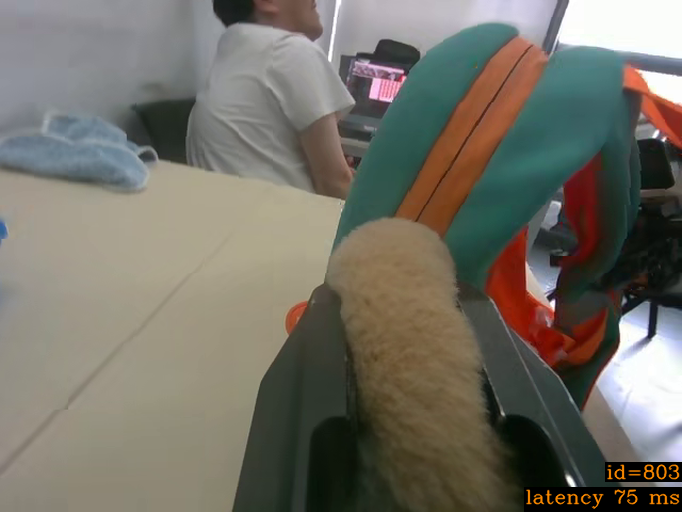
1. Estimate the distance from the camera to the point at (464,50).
roughly 11.2 cm
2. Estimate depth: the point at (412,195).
roughly 11.1 cm
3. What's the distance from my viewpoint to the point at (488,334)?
roughly 6.6 cm
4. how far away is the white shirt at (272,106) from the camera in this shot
roughly 91.8 cm
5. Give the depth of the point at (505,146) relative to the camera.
roughly 10.7 cm
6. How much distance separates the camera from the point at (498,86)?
roughly 10.9 cm
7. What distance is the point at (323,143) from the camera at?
roughly 92.9 cm
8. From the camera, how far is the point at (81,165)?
roughly 59.6 cm
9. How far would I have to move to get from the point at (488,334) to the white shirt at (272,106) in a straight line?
roughly 93.6 cm
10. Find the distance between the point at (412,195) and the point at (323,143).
roughly 85.3 cm
